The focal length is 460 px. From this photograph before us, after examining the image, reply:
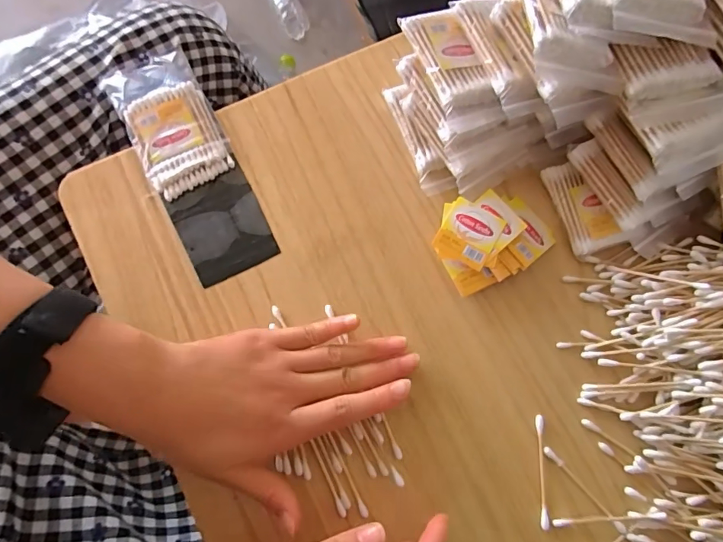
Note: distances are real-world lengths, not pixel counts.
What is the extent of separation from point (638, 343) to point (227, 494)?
0.949 ft

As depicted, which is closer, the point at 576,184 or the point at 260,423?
the point at 260,423

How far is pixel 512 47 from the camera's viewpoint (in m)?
0.29

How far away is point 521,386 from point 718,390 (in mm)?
119

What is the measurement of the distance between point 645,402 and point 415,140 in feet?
0.81

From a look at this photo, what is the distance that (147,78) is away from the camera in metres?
0.37

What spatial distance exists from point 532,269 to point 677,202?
0.359 ft

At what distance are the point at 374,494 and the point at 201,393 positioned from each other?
0.13m

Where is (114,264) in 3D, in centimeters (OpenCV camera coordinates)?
(-17.8, -0.5, 34.9)

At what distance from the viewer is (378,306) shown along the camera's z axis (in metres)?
0.34

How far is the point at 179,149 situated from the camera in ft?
1.17

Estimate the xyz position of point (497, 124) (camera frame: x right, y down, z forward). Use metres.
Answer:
(0.099, -0.106, 0.326)

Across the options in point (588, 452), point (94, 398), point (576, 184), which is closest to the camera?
point (94, 398)

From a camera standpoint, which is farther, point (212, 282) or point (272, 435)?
point (212, 282)

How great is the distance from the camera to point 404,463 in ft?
1.00

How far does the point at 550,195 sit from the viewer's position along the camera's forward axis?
13.64 inches

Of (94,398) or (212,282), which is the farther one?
(212,282)

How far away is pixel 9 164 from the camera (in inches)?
14.13

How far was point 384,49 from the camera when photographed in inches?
15.27

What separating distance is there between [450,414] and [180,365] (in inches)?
6.89

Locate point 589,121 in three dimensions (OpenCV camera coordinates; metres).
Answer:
(0.161, -0.105, 0.313)

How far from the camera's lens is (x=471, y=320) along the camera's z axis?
32.9cm

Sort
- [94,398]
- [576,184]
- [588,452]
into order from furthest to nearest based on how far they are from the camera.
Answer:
1. [576,184]
2. [588,452]
3. [94,398]
